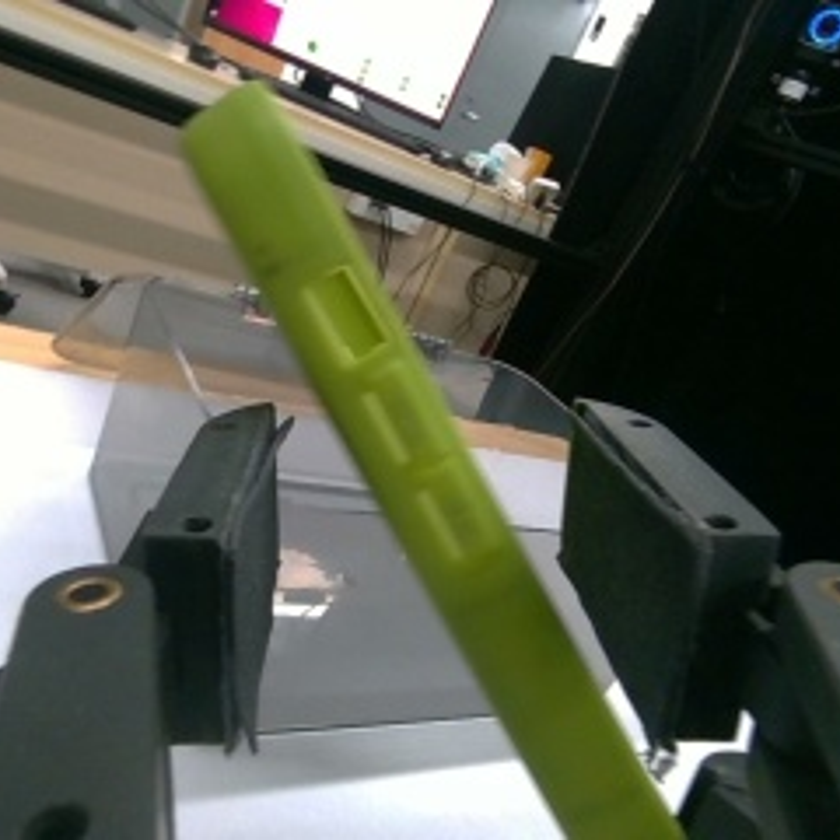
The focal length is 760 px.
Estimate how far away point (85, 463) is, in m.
0.359
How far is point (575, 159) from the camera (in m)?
1.930
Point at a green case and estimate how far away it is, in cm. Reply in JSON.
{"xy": [257, 169], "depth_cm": 9.6}
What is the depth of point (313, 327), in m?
0.097
